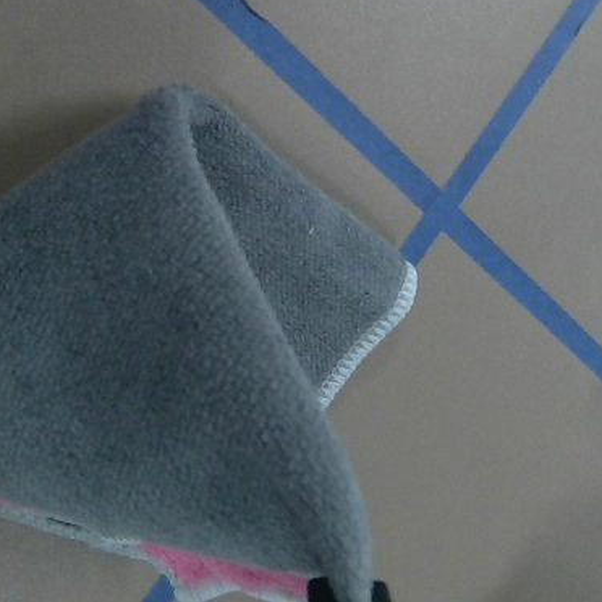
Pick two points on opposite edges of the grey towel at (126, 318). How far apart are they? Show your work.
True size ≈ 11.6 cm
Edges: (69, 523), (190, 90)
Apparent size = √((190 - 69)² + (523 - 90)²) = 450 px
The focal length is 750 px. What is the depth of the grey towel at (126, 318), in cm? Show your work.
Distance = focal length × true size / apparent size = 750 × 11.6 / 450 = 19.3 cm
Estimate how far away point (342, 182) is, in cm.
24.5
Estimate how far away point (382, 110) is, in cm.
24.6
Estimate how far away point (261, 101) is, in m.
0.228
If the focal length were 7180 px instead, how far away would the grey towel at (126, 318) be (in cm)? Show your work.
Distance = focal length × true size / apparent size = 7180 × 11.6 / 450 = 185.1 cm
